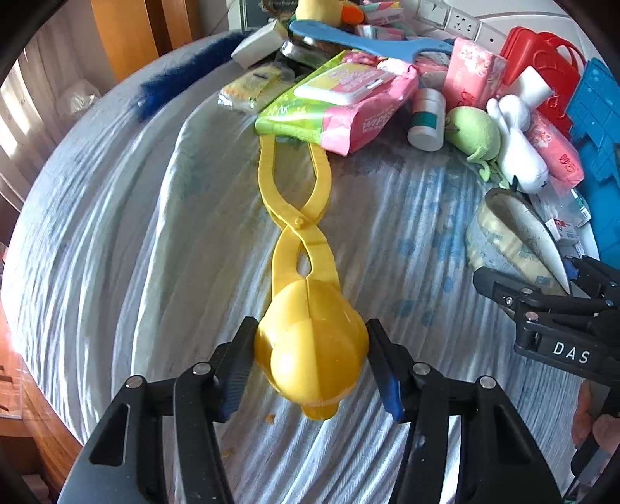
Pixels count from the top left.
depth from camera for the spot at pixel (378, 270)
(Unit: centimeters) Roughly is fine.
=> It's roughly 19 centimeters from the lens.
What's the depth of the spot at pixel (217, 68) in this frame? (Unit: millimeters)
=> 305 millimeters or so.
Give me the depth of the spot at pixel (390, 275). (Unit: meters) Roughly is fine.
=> About 0.19 meters.
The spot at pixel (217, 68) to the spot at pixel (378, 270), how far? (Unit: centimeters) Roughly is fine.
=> roughly 44 centimeters
